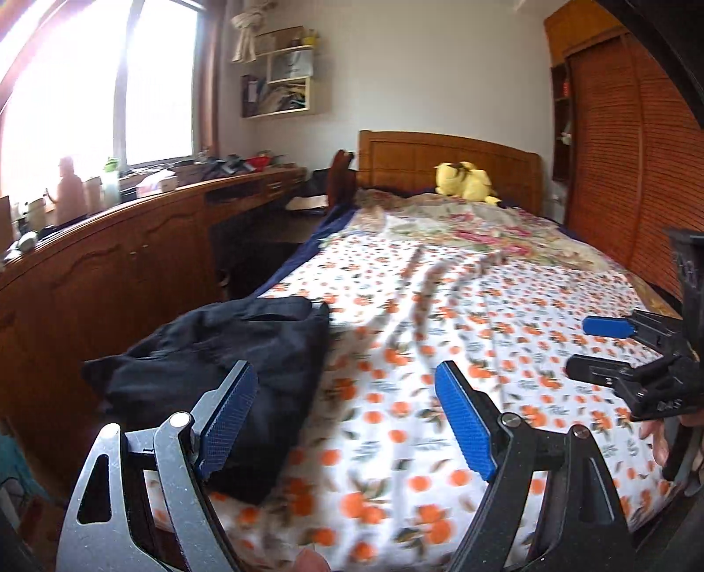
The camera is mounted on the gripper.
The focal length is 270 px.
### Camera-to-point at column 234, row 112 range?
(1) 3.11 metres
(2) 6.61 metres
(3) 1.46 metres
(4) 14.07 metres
3

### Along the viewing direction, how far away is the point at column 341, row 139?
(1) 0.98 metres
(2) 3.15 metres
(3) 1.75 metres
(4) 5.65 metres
3

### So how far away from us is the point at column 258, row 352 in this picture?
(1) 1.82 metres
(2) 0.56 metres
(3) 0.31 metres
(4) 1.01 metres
3

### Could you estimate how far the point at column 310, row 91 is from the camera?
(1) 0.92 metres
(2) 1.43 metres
2

